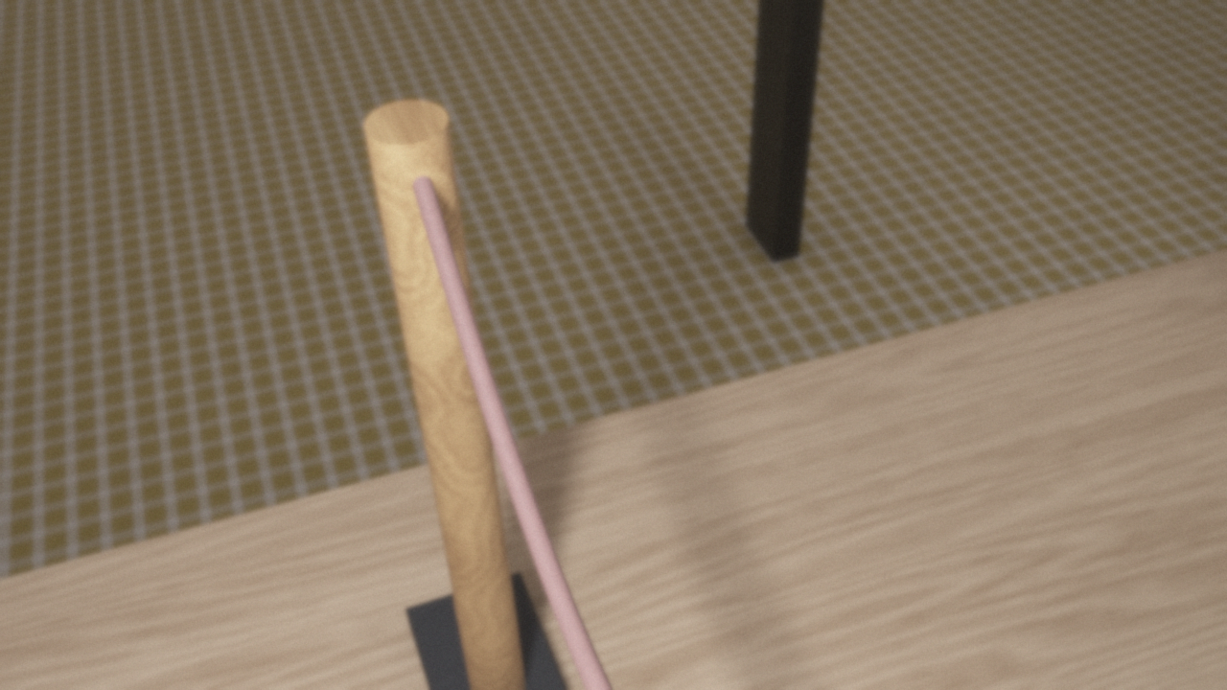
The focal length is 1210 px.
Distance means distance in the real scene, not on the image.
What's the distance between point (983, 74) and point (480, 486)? 2.13 metres
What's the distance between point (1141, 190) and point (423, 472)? 1.75 metres
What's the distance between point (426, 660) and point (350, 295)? 1.41 metres
